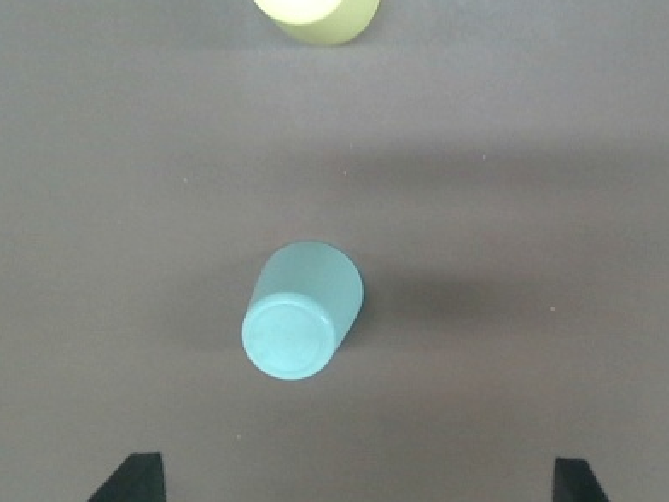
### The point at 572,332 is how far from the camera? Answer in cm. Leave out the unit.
45.5

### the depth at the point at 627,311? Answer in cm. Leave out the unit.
44.5

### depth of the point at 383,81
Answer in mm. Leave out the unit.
428

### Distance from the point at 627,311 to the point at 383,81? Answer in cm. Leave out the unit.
23.2

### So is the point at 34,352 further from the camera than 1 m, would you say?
No

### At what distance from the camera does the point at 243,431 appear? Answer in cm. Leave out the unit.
51.7

